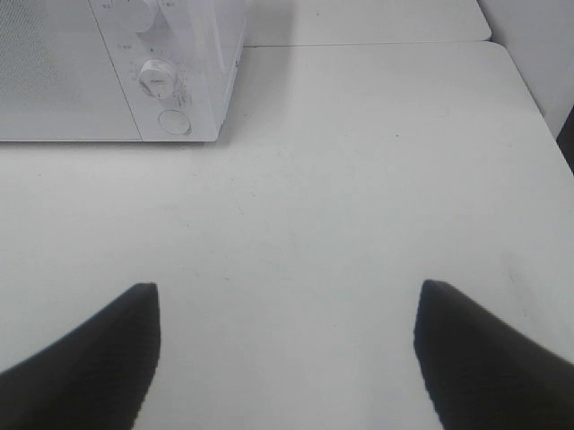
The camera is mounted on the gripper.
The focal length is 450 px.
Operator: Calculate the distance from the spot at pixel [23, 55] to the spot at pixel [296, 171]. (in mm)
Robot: 309 mm
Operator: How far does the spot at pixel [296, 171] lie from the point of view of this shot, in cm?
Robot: 51.9 cm
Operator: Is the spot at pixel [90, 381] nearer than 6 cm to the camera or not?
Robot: Nope
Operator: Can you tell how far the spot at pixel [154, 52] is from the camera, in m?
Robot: 0.452 m
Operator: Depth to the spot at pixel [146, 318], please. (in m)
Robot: 0.108 m
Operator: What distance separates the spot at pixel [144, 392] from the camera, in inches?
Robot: 4.4 in
